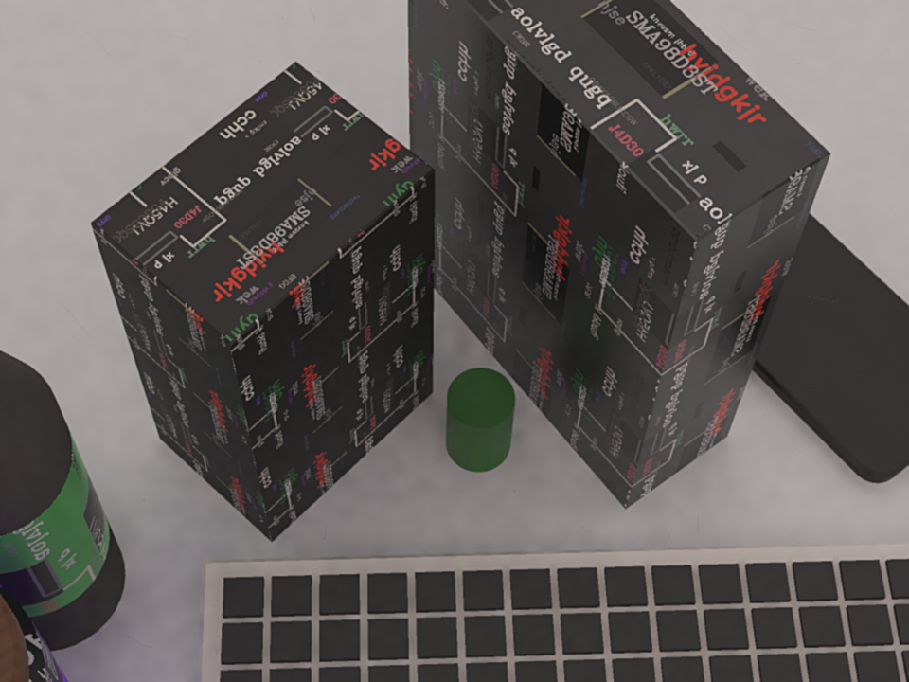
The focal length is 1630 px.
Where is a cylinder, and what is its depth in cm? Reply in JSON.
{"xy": [479, 419], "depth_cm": 65.5}
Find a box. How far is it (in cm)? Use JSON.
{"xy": [608, 215], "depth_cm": 54.5}
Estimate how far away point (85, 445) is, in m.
0.693
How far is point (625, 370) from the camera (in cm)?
60.3
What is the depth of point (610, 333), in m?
0.596
